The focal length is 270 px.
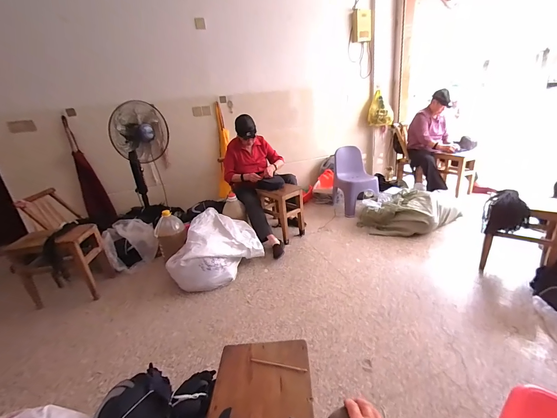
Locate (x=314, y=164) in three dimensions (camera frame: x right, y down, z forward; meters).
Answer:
(0.402, -0.483, 2.894)

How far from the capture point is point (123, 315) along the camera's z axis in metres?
1.466

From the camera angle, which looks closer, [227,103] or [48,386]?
[48,386]

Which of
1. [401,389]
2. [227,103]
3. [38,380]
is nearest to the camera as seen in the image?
[401,389]

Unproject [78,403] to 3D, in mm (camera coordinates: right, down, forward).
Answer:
(-796, 777, 1091)

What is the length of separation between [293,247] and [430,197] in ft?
3.561

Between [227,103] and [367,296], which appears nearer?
[367,296]

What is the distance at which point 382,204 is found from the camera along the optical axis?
2050mm

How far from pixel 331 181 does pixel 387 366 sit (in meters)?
1.725

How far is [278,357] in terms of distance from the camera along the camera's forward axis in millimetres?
684

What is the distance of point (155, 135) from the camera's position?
1.850 m

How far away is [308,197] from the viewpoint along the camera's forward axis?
2.696 m

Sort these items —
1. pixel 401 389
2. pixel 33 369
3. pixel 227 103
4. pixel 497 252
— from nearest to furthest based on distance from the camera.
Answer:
1. pixel 401 389
2. pixel 33 369
3. pixel 497 252
4. pixel 227 103

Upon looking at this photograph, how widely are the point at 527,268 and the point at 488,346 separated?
2.740 feet

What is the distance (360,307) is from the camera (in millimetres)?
1345

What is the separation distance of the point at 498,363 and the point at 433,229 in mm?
1025

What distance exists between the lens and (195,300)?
1573mm

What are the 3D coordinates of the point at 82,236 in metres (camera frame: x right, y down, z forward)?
(-1.114, 0.155, 1.545)

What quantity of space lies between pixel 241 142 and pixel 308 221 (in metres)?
0.897

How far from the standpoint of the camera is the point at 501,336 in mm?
1086

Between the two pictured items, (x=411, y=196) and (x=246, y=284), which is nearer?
(x=246, y=284)

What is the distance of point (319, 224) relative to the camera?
7.391 ft

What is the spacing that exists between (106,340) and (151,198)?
3.512 ft
